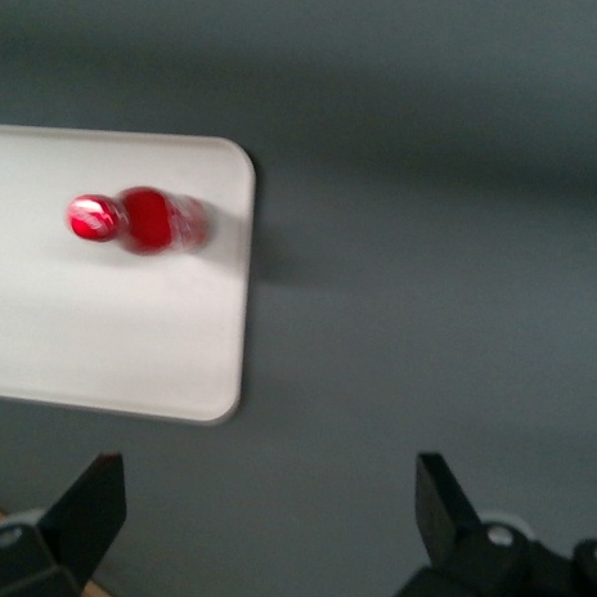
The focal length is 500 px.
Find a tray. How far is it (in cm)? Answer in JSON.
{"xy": [5, 317], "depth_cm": 49.4}
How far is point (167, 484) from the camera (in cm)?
49.1
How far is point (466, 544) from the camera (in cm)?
9.3
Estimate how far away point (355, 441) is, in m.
0.470
